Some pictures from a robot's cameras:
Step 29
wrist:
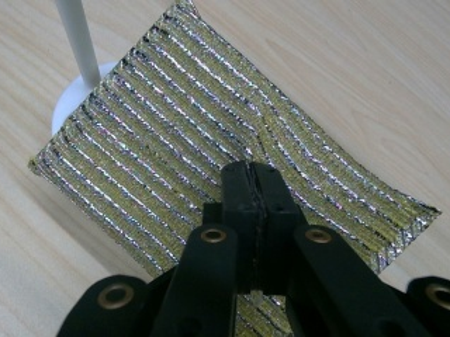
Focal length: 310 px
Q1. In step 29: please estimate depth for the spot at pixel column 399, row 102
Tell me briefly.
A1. Its depth is about 213 mm.

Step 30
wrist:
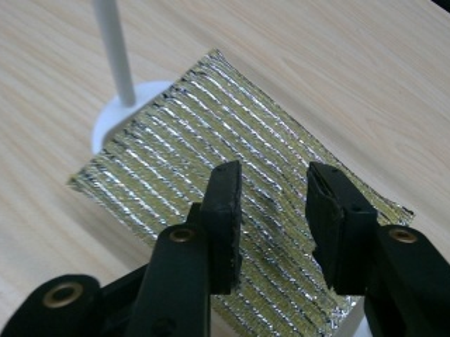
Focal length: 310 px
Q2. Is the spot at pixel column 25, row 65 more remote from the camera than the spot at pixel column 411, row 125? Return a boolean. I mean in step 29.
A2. False

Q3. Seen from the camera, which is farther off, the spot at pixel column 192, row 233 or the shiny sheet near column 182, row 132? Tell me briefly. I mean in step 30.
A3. That's the shiny sheet near column 182, row 132.

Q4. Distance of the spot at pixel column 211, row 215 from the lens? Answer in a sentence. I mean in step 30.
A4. The spot at pixel column 211, row 215 sits about 73 mm away.

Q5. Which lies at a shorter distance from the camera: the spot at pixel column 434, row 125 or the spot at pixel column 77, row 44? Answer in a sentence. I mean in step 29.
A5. The closer one is the spot at pixel column 77, row 44.

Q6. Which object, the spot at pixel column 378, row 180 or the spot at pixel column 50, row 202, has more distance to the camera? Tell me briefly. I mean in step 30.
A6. That's the spot at pixel column 378, row 180.

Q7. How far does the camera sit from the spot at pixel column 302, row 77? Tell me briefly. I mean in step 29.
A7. That's 200 mm.

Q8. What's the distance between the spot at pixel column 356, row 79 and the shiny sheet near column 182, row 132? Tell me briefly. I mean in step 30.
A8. I get 150 mm.

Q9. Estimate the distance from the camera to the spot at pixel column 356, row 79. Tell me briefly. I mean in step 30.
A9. 221 mm.

